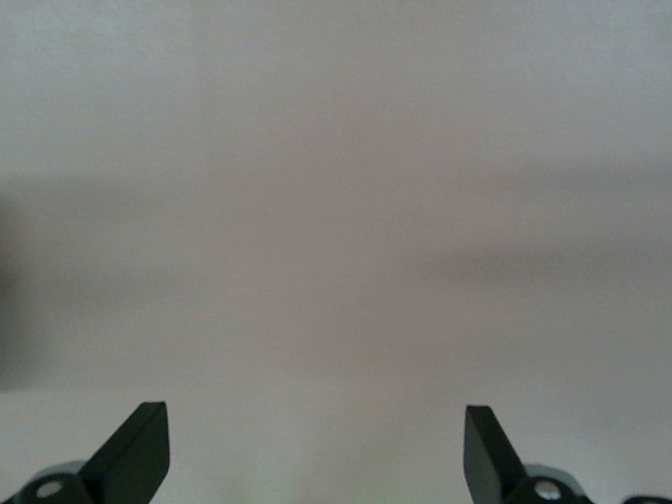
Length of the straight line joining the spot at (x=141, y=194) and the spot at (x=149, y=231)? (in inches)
Just about 1.6 inches.
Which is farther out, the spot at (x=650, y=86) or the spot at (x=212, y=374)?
The spot at (x=212, y=374) is further away.
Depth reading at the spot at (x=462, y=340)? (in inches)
Around 23.5 inches.
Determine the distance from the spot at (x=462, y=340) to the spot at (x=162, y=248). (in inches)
Roughly 14.2 inches in a straight line.
